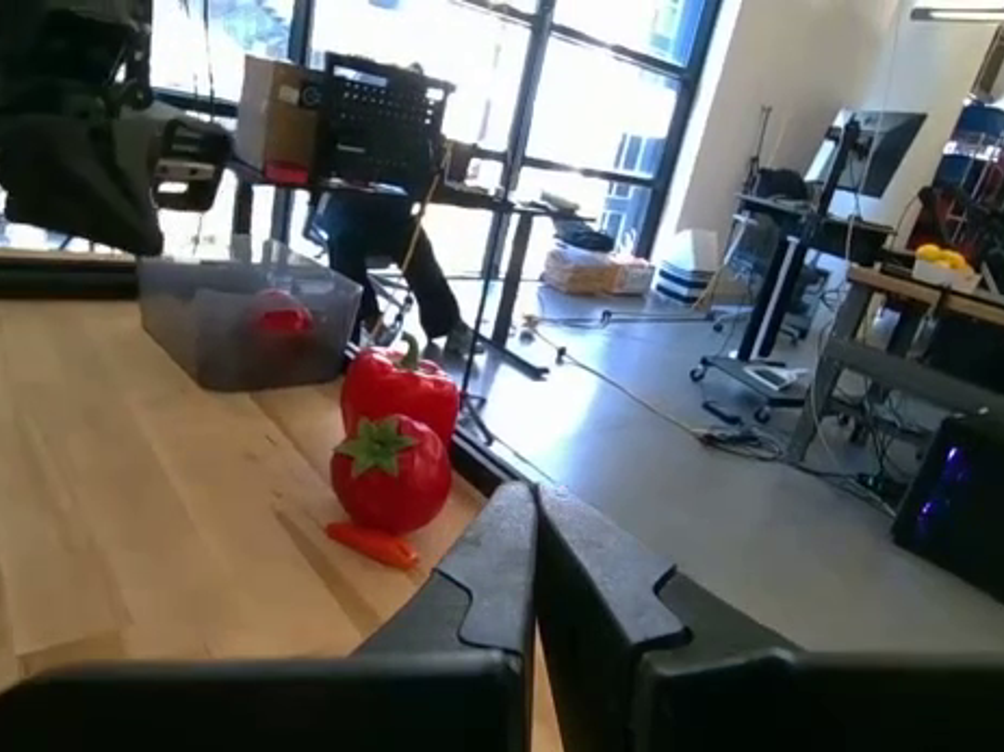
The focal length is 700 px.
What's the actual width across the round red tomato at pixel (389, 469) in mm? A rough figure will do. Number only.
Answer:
66
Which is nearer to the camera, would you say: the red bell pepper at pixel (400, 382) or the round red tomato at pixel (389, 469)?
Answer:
round red tomato
